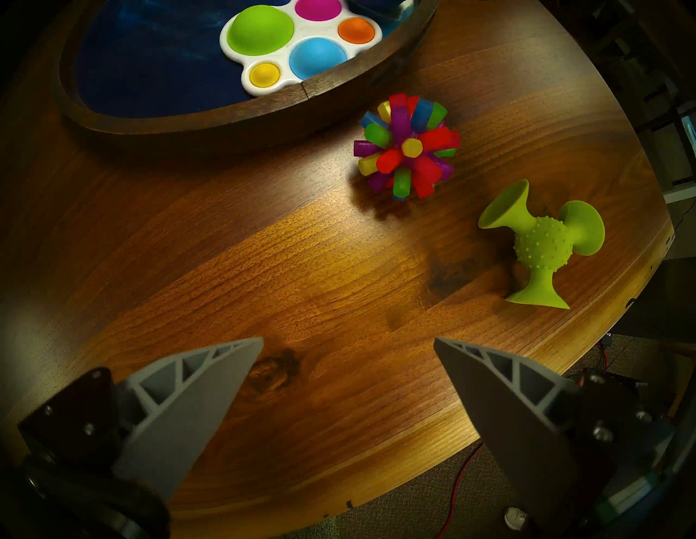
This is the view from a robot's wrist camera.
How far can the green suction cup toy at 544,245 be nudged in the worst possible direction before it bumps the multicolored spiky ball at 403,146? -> around 4.8 centimetres
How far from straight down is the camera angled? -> around 6°
